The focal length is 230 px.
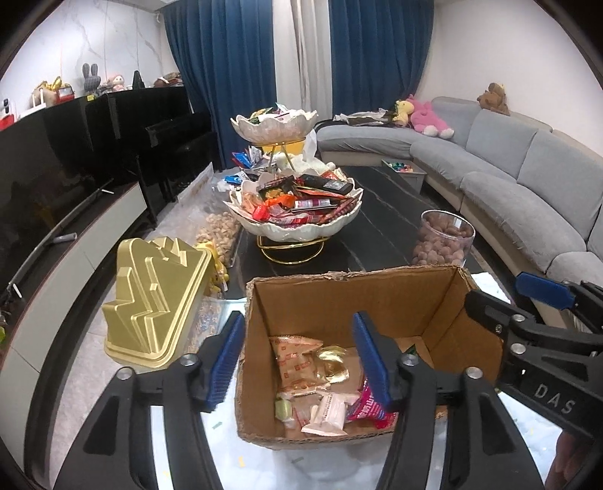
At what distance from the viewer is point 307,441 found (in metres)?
0.109

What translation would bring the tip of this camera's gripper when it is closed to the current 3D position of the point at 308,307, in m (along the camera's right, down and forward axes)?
(0.010, 0.020, 0.113)

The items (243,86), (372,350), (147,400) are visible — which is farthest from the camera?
(243,86)

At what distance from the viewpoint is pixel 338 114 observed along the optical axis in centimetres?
213.9

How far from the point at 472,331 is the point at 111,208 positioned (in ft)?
5.042

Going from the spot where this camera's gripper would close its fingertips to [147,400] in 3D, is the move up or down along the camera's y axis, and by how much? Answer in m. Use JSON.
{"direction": "down", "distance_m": 0.019}

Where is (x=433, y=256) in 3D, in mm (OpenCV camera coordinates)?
(206, 1, 314)

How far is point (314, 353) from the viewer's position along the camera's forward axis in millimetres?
266

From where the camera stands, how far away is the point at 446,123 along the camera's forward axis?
5.399 ft

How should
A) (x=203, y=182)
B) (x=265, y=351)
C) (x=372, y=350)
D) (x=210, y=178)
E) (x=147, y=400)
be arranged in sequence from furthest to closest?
(x=210, y=178), (x=203, y=182), (x=265, y=351), (x=372, y=350), (x=147, y=400)

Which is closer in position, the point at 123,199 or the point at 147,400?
the point at 147,400

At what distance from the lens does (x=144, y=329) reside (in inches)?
8.09

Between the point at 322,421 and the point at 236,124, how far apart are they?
1.746 feet

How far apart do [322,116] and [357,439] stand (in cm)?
264.2

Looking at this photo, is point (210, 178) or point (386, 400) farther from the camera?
point (210, 178)

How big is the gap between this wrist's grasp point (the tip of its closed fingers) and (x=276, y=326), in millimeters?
145

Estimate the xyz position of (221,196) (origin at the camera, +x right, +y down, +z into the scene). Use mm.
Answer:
(-184, -143, 518)

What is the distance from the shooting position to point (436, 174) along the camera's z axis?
128.3cm

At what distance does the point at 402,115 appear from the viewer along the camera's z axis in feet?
6.208

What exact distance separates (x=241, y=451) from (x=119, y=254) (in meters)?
0.279

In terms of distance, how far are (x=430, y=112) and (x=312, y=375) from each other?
2476mm

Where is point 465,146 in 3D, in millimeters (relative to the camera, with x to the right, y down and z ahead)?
(1467, -971, 1483)

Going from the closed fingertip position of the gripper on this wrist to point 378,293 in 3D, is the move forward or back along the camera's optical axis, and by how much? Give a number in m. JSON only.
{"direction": "forward", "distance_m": 0.104}

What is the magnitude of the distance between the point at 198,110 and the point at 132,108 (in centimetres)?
102.0

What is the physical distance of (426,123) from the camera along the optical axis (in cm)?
168.2

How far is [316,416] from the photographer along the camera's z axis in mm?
218

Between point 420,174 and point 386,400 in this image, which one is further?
point 420,174
